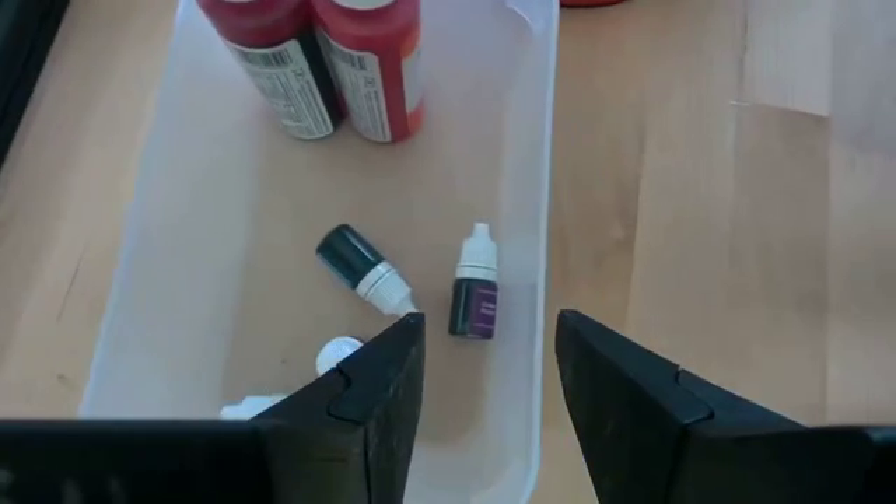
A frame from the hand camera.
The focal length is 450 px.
Setting something down next to the bottle at pixel (266, 27) but not between the bottle at pixel (266, 27) and the white cap at pixel (478, 265), which side of the bottle at pixel (266, 27) should it go, right or left?
Answer:
Left
Would light from a torch held at the bottle at pixel (266, 27) have to travel right or left across the picture to reach the white cap at pixel (478, 265)?
Answer:
Right
Which of the white cap at pixel (478, 265) or the bottle at pixel (266, 27) would a wiper moving downward from the image's top border reach sooner?
Answer:
The bottle
